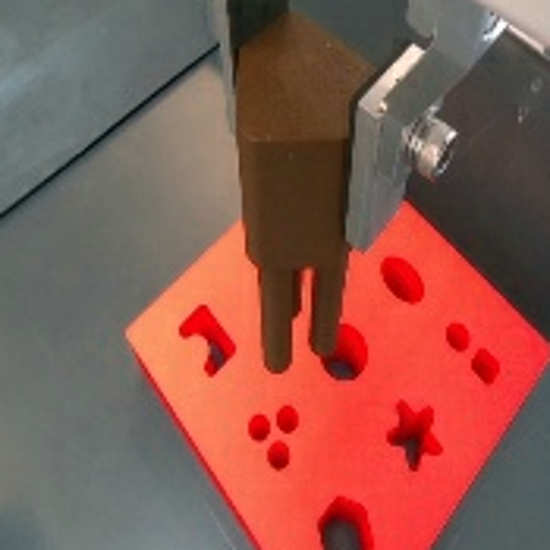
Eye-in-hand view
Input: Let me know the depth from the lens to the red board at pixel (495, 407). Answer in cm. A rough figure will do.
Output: 34
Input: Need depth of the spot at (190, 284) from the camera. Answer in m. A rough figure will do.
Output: 0.39
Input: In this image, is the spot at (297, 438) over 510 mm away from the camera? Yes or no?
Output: no
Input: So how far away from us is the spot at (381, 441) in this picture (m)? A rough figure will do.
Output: 0.34
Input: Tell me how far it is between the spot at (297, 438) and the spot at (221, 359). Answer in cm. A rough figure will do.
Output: 9
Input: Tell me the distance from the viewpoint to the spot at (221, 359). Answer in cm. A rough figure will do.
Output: 40
